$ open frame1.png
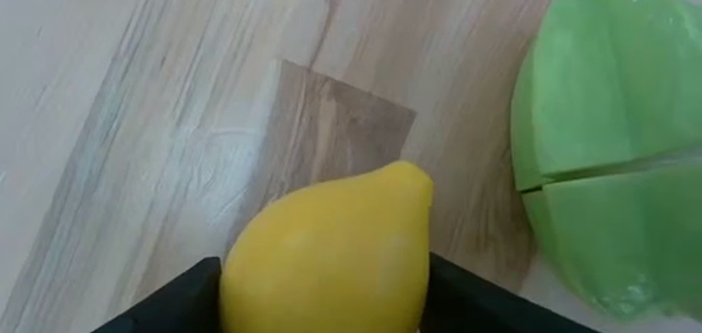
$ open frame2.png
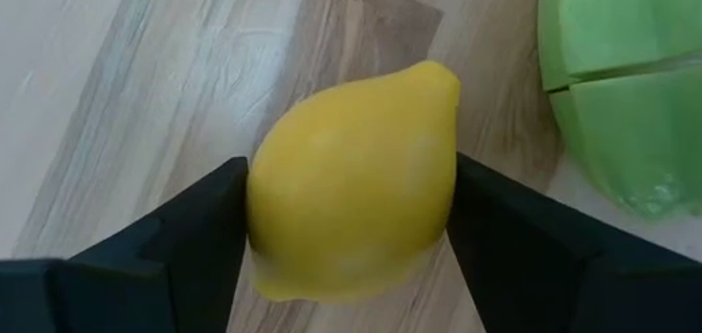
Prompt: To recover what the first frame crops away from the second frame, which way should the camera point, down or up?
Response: down

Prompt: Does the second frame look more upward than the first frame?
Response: no

